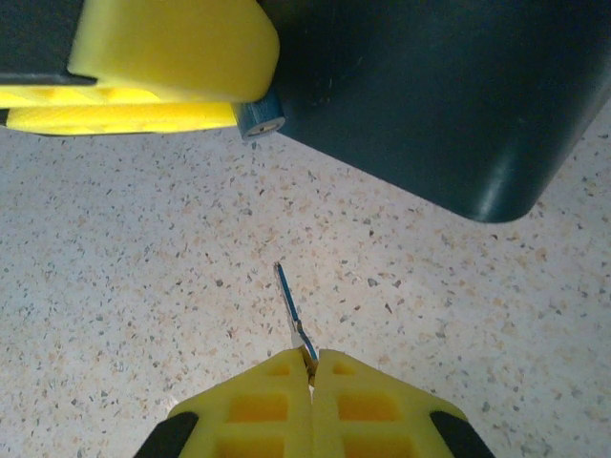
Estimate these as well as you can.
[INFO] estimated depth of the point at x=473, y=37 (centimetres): 7
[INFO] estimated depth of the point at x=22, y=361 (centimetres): 20
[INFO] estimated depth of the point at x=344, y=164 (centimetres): 17
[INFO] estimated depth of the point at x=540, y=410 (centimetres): 12
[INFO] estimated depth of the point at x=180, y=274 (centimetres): 18
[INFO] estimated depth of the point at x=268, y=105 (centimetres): 9
